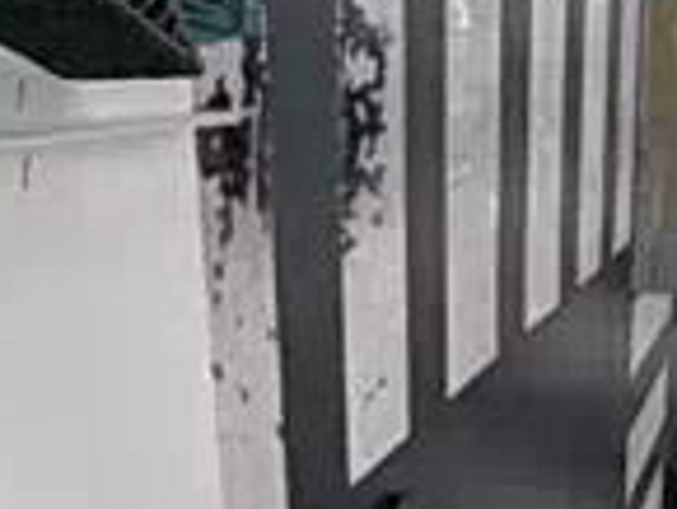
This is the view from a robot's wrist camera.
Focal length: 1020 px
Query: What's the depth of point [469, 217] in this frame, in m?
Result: Looking through the camera, point [469, 217] is about 3.422 metres away.
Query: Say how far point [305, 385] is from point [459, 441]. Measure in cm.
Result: The distance separating point [305, 385] and point [459, 441] is roughly 119.5 centimetres.
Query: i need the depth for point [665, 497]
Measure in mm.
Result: Point [665, 497] sits 8980 millimetres from the camera.
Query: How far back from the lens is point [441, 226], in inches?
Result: Point [441, 226] lies at roughly 125.3 inches from the camera.
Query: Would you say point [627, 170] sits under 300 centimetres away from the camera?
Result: no
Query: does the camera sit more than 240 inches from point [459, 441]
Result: no
